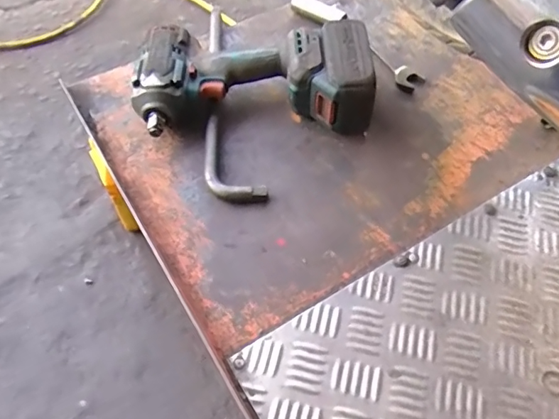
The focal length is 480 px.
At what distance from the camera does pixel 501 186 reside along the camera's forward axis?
514 millimetres

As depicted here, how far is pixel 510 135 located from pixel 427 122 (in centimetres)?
9.4

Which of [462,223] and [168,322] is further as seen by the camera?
[168,322]

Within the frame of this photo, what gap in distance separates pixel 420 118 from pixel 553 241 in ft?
0.641

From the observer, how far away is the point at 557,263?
46.6 cm

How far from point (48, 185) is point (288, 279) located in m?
0.733

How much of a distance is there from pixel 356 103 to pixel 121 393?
0.604 m

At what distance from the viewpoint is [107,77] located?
580 millimetres

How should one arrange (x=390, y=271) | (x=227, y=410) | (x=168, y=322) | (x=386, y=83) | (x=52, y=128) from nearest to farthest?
1. (x=390, y=271)
2. (x=386, y=83)
3. (x=227, y=410)
4. (x=168, y=322)
5. (x=52, y=128)

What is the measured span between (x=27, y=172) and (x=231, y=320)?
807mm

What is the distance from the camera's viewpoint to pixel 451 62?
24.34 inches

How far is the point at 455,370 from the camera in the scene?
40.7 cm

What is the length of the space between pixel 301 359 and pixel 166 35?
1.219ft

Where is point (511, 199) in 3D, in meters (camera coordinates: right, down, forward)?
(0.241, -0.011, 0.498)

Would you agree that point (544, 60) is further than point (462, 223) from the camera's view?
No

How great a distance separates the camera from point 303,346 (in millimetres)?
415

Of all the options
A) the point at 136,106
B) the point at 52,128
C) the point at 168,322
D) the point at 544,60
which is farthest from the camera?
the point at 52,128

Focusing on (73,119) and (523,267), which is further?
(73,119)

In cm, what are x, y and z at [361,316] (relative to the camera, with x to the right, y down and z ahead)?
(7.3, 9.5, 43.0)

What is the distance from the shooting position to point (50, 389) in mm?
794

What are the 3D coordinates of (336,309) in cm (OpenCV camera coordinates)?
(5.1, 8.9, 43.2)

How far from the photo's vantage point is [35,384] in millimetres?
796

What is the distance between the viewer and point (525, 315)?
43.5 centimetres
